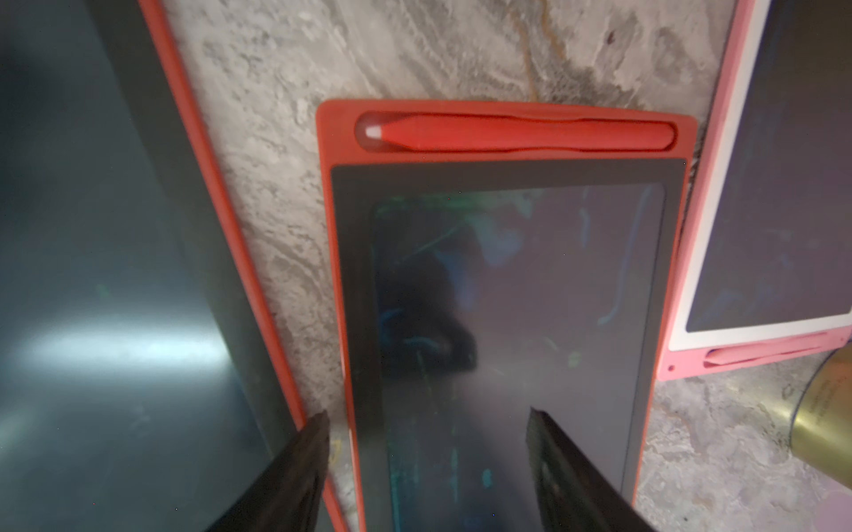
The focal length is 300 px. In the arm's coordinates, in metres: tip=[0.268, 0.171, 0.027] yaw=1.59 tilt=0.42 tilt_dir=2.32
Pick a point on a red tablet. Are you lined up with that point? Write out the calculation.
Red tablet: pixel (507, 299)
Going straight down, the gripper lands at: (417, 407)
Gap right in the image ≈ 0.034 m
Gap up in the image ≈ 0.035 m
Image right, in the arm's axes = (cos(yaw), sin(yaw)) = (cos(1.59), sin(1.59)) = (-0.019, 1.000)
Image up, in the arm's axes = (-sin(yaw), cos(yaw)) = (-1.000, -0.019)
Move = gap right × image right + gap up × image up = 0.034 × (-0.019, 1.000) + 0.035 × (-1.000, -0.019) = (-0.036, 0.033) m
Goal = tip + move = (0.268, 0.171) + (-0.036, 0.033) = (0.232, 0.204) m
Distance to move = √((-0.036)² + 0.033²) = 0.049 m
Lined up (within 0.02 m)? 0.049 ≥ 0.02, so no
